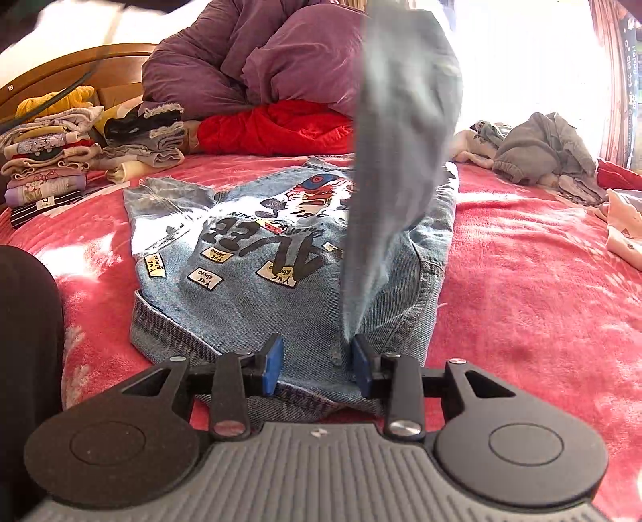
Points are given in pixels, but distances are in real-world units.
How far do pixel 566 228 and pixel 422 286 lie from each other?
29.5cm

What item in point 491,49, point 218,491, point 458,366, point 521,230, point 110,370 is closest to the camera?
point 218,491

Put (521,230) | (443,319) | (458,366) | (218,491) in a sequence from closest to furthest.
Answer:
(218,491) → (458,366) → (443,319) → (521,230)

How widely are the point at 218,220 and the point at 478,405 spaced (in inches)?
11.44

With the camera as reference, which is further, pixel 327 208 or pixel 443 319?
pixel 327 208

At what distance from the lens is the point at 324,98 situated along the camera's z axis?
0.662m

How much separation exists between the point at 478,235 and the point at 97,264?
1.309 feet

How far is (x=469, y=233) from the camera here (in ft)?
0.918

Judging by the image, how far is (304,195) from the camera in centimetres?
37.0

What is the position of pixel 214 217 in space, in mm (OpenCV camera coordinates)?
(-112, -59, 310)

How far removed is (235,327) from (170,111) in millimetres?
635

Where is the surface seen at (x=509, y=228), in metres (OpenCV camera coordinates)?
(0.220, -0.049, 0.290)

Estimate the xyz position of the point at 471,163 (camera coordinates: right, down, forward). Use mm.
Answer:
(386, -271, 646)

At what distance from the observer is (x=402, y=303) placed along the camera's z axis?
18.0cm

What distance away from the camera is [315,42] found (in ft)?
1.898

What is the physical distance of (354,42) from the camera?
596 millimetres

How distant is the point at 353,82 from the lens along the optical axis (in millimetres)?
645

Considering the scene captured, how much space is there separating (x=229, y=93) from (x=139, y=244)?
73.4cm

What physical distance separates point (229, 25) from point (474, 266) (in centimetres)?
98.2

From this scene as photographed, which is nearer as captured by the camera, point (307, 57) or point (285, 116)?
point (307, 57)

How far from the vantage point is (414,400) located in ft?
0.221

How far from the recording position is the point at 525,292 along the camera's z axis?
195 mm

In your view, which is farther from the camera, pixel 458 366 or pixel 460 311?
pixel 460 311
